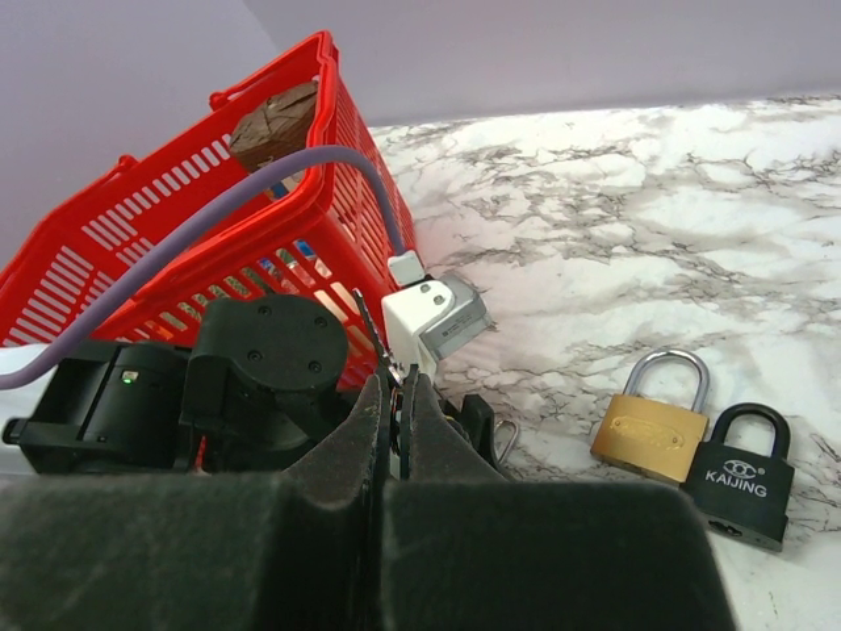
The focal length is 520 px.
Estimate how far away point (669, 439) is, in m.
0.347
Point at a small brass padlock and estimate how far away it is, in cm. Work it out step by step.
Pixel: (647, 437)
Opposite edges: (618, 394), (705, 431)
Size in the image = √((705 − 618)² + (431 − 394)²) = 95 px
Real size ≈ 6.2 cm
Depth = focal length × real size / size in the image = 520 × 6.2 / 95 = 33.9 cm
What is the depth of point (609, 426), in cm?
37.4
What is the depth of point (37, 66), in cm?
66.1
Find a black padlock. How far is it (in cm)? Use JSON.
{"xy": [740, 487], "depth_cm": 30.2}
